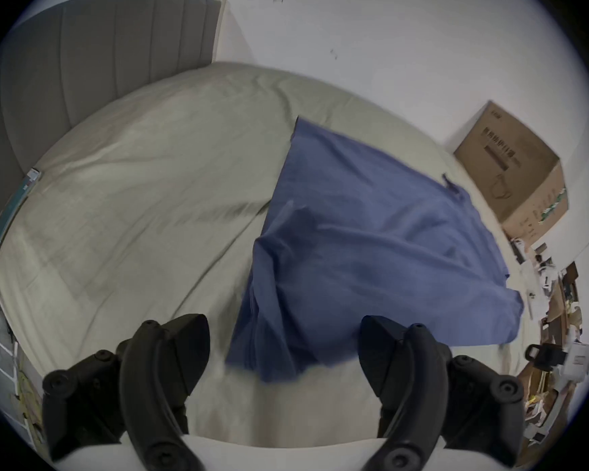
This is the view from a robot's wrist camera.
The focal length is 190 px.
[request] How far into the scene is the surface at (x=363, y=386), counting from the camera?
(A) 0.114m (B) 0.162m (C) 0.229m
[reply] A
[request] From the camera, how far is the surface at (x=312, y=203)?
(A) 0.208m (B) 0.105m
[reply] A
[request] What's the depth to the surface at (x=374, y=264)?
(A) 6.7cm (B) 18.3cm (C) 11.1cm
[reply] B
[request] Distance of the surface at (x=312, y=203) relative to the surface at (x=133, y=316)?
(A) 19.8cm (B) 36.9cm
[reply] A
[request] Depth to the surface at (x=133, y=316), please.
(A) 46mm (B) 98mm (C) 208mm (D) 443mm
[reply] B
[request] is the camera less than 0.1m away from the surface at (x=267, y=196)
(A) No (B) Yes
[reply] A
